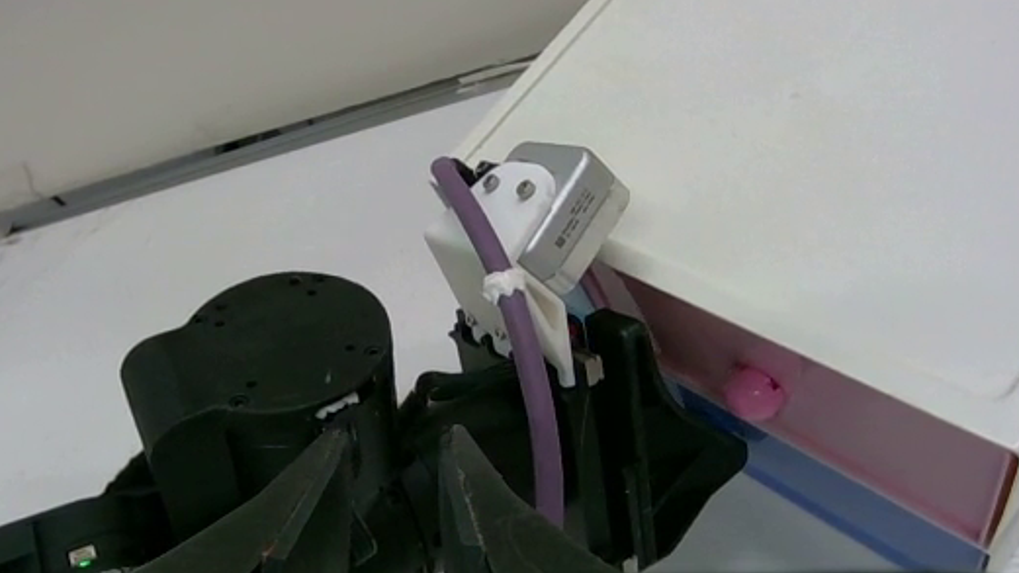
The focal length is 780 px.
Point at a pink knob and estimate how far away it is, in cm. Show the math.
Pixel: (755, 396)
Edges: (732, 374), (773, 415)
Span in pixels = sqrt((773 - 732)^2 + (415 - 374)^2) = 58 px
Real span: about 1.8 cm
Distance = focal length * real span / span in pixels = 780 * 1.8 / 58 = 24.2 cm
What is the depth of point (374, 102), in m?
0.694
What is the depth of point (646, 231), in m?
0.267
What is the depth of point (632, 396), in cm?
25.7
